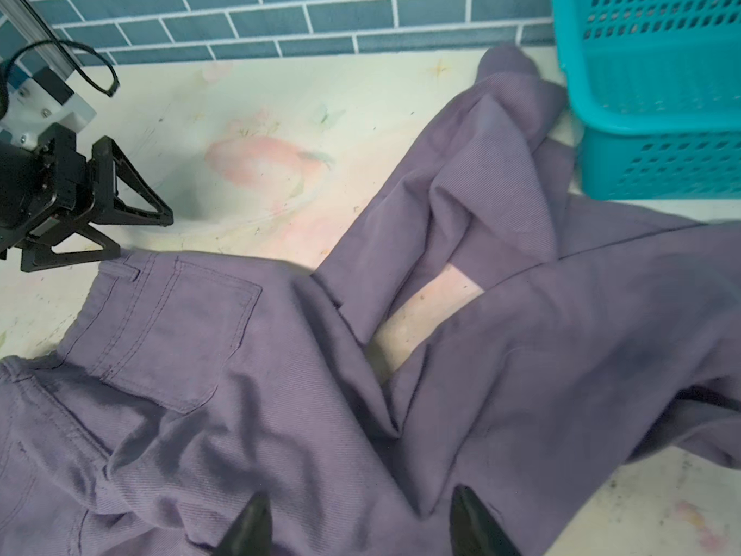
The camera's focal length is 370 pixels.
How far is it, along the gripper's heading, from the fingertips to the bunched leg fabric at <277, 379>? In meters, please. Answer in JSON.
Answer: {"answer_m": 0.171}
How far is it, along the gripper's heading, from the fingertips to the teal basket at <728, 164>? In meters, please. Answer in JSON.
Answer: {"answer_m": 0.205}
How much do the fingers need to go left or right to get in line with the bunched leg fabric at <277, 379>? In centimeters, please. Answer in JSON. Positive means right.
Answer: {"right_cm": -5.8}
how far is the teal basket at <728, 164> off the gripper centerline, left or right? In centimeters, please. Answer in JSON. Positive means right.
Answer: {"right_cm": 26.7}
